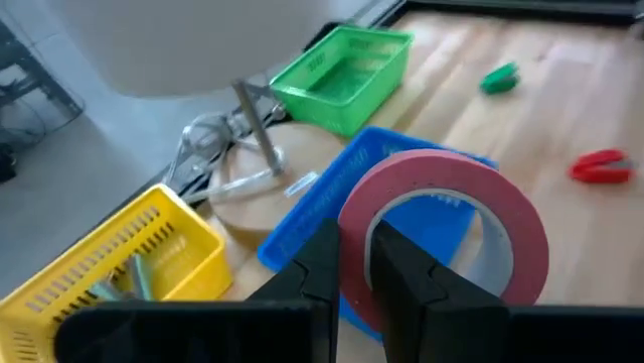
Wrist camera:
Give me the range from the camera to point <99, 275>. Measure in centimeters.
Point <99, 275> sits about 28.4 centimeters away.
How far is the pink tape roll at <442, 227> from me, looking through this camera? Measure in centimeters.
Depth: 27.3 centimeters.
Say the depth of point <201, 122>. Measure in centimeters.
About 34.3 centimeters from the camera.
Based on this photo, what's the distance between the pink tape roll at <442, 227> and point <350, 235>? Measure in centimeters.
About 20.0 centimeters.
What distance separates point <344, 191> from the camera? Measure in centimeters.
Roughly 27.8 centimeters from the viewpoint.
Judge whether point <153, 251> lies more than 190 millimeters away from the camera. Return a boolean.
true
